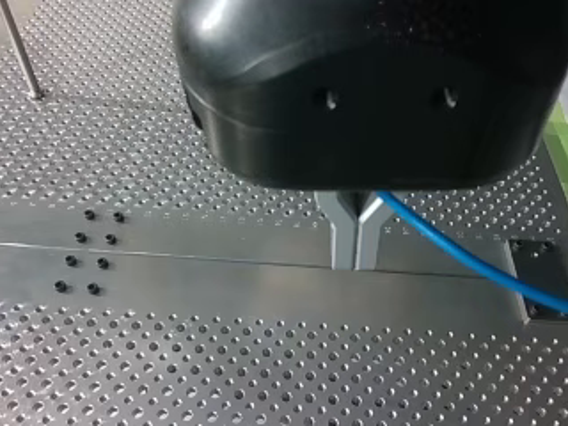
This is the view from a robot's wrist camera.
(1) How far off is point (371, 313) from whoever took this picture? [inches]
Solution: 20.1
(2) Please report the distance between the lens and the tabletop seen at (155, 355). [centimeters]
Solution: 47.7
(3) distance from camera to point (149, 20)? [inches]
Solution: 33.2
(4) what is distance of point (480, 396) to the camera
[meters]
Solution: 0.459
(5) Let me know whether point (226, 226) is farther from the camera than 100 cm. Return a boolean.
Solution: false
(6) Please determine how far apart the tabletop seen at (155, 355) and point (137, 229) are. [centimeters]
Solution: 14.8
